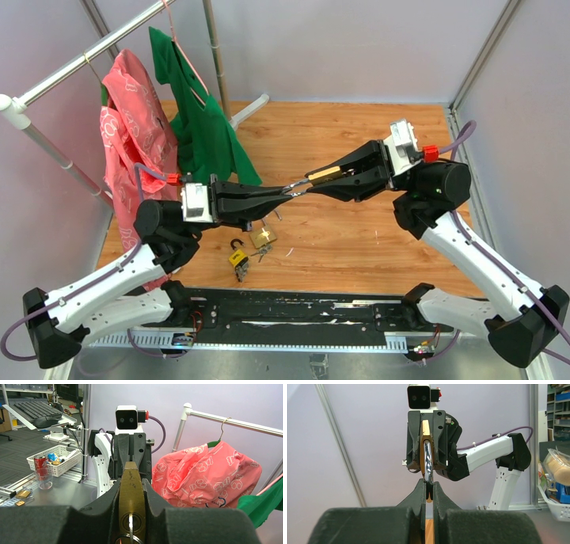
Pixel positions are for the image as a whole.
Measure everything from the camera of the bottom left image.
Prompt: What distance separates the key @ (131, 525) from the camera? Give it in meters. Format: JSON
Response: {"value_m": 0.089}

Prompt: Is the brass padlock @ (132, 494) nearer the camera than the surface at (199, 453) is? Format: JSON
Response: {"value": true}

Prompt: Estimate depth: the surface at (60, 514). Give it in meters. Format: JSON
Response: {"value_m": 0.037}

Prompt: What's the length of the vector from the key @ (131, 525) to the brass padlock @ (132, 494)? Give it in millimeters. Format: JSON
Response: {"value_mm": 20}

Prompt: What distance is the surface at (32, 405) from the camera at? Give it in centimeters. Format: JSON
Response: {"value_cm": 76.5}

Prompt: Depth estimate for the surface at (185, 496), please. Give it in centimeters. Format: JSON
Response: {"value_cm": 56.2}

